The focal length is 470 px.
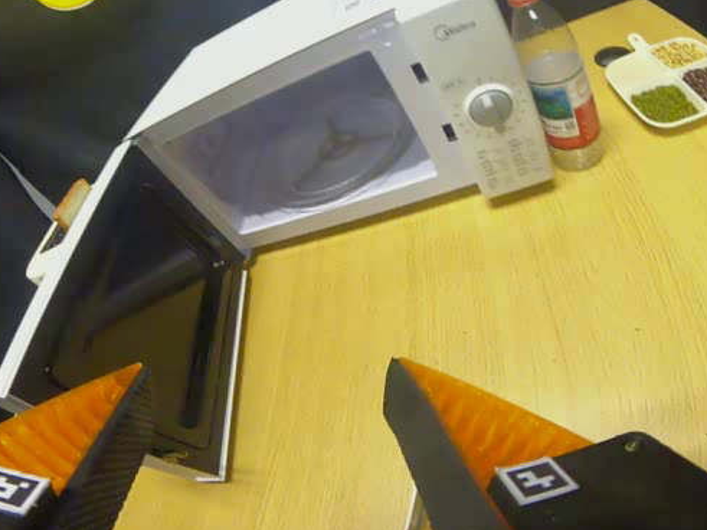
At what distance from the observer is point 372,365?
1.417ft

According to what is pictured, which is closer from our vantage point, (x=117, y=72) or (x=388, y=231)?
(x=388, y=231)

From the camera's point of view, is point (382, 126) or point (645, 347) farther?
point (382, 126)

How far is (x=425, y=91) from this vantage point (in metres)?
0.388

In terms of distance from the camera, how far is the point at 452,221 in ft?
1.618

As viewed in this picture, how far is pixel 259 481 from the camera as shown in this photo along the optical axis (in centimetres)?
39.6

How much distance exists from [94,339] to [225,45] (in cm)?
45.8

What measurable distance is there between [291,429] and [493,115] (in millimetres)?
369

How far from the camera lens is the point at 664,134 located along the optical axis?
0.410 meters

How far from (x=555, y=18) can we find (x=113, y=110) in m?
0.842

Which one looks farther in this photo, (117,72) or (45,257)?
(117,72)

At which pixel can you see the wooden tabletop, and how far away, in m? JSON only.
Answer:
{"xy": [631, 298], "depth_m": 0.345}

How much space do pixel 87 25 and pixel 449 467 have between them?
3.040ft

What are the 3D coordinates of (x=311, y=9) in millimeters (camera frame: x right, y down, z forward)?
(-37, -323, 451)

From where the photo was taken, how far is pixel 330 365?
45.4 centimetres

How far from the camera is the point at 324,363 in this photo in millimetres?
457

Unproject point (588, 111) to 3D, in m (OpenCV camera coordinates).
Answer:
(0.233, -0.154, 0.393)

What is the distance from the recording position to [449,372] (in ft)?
1.286
